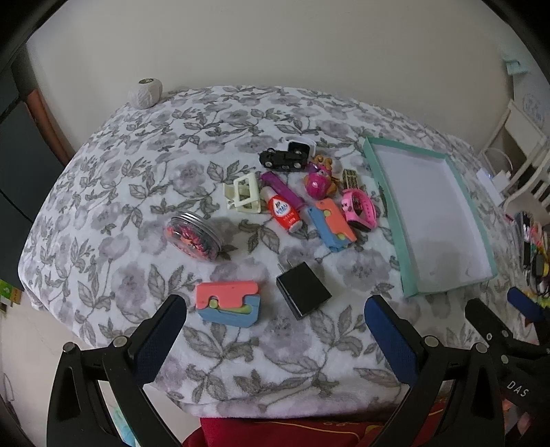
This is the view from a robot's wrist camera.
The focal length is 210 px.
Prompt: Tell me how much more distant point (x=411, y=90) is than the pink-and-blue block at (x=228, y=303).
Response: 19.4 centimetres

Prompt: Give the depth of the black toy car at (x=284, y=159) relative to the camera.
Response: 31.2 centimetres

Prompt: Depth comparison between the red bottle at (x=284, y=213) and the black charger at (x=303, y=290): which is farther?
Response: The red bottle

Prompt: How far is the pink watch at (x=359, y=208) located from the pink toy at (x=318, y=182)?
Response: 7.0 centimetres

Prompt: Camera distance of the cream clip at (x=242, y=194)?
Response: 28.0 centimetres

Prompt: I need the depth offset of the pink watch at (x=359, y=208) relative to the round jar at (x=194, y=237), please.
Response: 6.9 centimetres

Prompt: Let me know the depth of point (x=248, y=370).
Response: 19.7 centimetres

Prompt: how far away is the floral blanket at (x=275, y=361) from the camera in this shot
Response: 20.3 centimetres

